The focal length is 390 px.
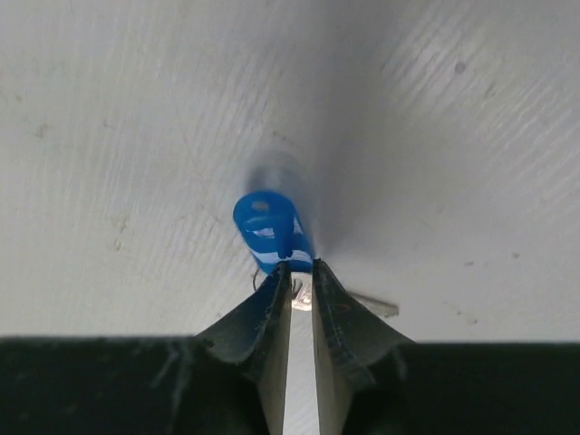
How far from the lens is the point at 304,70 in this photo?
11.3 cm

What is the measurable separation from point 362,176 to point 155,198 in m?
0.077

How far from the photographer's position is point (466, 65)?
0.349 ft

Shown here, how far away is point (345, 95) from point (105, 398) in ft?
0.341

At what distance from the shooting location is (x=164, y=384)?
0.032m

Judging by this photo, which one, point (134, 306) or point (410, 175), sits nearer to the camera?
point (410, 175)

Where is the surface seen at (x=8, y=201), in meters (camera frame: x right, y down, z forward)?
(-0.111, -0.006, 0.158)

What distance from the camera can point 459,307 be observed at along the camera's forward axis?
16.2 cm

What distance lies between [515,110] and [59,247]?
0.180 metres

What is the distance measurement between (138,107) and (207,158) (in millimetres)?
26

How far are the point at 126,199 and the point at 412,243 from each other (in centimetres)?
10.9

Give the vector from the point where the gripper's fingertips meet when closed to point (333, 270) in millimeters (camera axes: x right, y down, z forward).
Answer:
(14, 2, 9)

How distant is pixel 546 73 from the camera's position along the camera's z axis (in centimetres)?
10.4

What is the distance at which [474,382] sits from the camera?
0.100 ft

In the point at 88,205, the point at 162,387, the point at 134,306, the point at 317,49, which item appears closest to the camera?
the point at 162,387

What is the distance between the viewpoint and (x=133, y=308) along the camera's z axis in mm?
188

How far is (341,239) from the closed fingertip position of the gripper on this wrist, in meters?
0.019

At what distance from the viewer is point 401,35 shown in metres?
0.104

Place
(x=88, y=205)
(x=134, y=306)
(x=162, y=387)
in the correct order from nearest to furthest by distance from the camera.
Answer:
(x=162, y=387), (x=88, y=205), (x=134, y=306)

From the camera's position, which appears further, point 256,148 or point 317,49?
point 256,148

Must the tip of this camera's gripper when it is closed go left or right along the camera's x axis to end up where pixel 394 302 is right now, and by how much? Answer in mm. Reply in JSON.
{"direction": "right", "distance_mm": 41}

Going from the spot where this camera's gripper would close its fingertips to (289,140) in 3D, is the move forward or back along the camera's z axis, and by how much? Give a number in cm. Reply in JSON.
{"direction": "back", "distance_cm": 2.2}

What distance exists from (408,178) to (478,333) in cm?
8.8

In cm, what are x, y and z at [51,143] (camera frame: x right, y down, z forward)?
(-8.3, -2.6, 13.9)

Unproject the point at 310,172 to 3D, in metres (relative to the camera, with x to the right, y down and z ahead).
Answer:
(0.007, -0.015, 0.133)

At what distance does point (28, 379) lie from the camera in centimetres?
3.2
